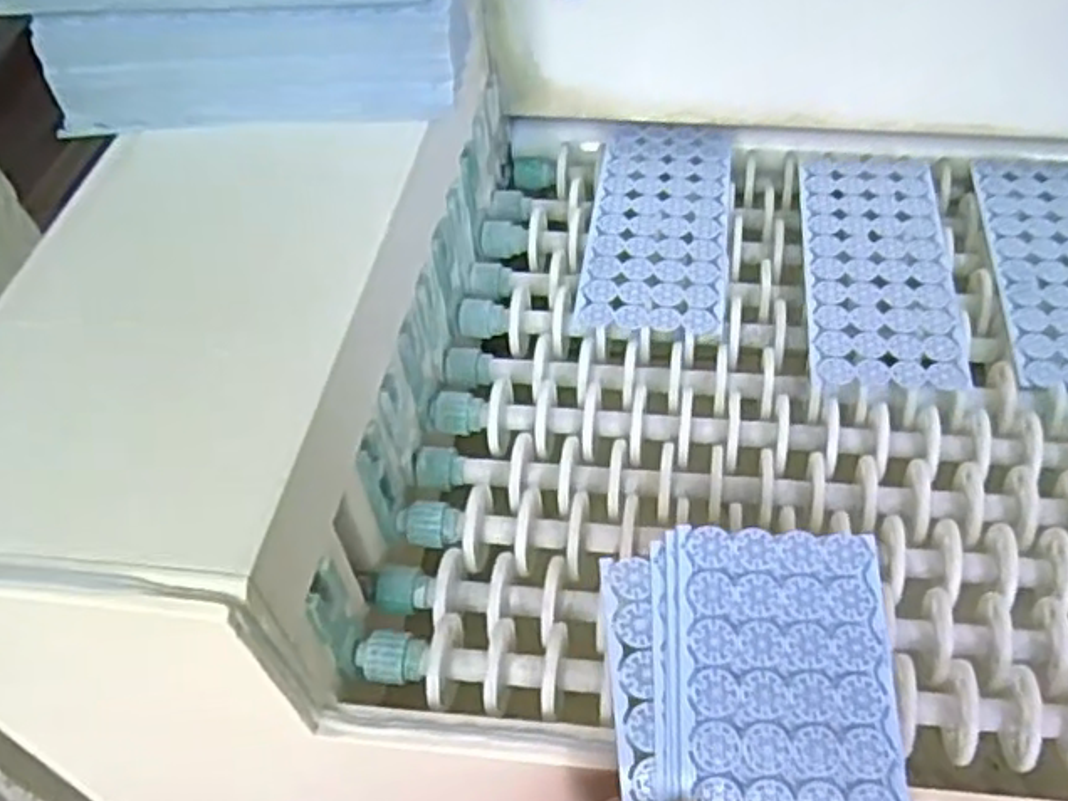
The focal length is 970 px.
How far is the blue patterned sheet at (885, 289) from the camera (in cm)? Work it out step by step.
Edges: (884, 158), (884, 391)
Real size ≈ 13.0 cm
Size in pixels = 391 - 158 = 233 px
Distance from the camera = focal length · real size / size in pixels = 970 · 13.0 / 233 = 54.1 cm
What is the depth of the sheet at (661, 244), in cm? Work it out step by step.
Edges: (651, 125), (651, 332)
Real size ≈ 12.2 cm
Size in pixels = 332 - 125 = 207 px
Distance from the camera = focal length · real size / size in pixels = 970 · 12.2 / 207 = 57.2 cm
